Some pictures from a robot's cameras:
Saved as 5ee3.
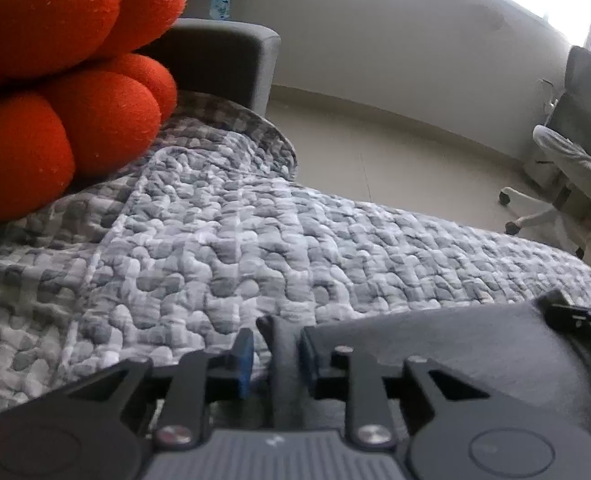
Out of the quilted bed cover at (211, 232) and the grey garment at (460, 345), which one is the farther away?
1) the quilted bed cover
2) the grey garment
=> 1)
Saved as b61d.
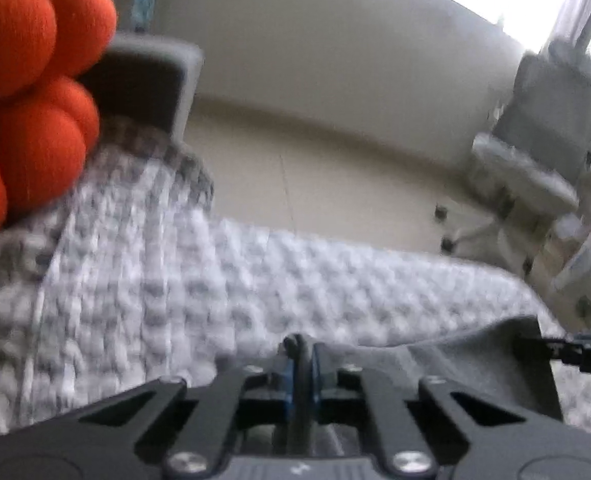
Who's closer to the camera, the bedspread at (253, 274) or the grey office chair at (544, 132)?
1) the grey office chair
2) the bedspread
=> 2)
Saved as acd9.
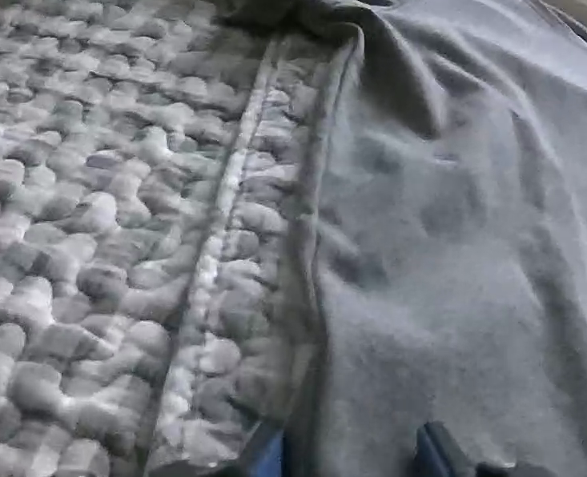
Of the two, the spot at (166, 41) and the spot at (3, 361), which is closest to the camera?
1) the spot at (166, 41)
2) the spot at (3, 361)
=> 2)
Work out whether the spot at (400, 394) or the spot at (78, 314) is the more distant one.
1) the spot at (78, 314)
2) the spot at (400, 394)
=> 1)
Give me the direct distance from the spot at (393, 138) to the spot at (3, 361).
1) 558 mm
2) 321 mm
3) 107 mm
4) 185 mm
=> 4)
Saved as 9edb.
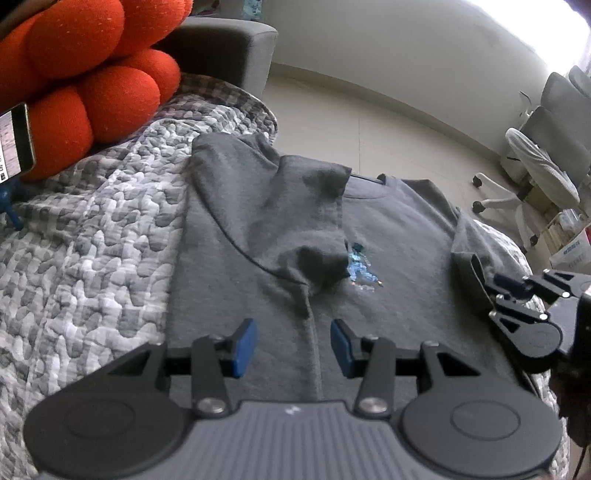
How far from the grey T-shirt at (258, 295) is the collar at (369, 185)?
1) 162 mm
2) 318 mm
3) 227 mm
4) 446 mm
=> 3)
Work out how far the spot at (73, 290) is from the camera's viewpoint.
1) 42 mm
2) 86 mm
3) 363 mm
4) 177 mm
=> 4)
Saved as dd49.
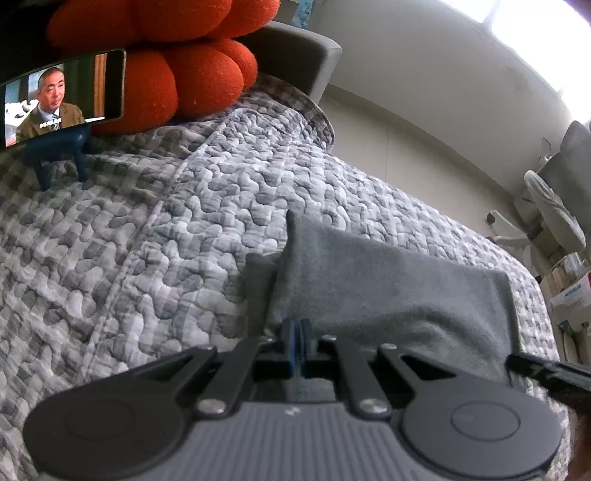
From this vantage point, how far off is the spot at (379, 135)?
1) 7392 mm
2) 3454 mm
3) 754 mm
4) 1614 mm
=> 4)
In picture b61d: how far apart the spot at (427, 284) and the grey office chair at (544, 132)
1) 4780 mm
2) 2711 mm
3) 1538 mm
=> 3)
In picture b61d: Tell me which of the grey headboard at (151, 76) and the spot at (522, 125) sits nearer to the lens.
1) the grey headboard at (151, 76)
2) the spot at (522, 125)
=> 1)
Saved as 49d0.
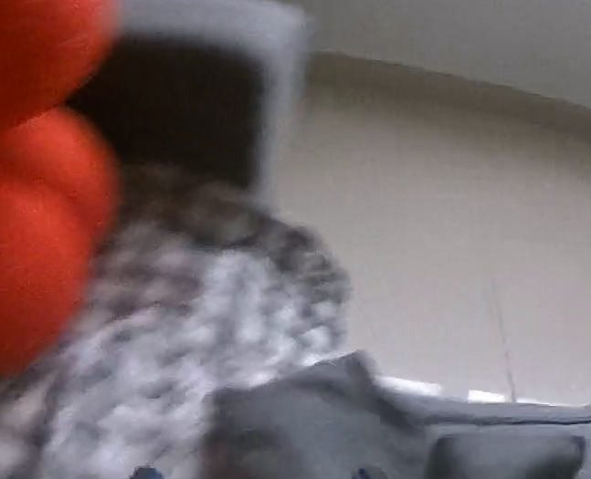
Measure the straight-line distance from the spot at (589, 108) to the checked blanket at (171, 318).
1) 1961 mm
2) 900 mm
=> 1)
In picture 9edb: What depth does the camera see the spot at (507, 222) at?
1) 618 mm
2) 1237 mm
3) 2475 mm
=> 2)
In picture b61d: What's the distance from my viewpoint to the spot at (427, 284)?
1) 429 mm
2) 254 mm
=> 1)
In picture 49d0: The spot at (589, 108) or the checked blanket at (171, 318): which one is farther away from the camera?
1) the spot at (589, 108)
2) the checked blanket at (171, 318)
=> 1)
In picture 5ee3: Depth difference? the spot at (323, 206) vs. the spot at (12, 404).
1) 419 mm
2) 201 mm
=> 2)
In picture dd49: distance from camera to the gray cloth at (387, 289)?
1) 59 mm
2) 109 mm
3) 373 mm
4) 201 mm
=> 4)
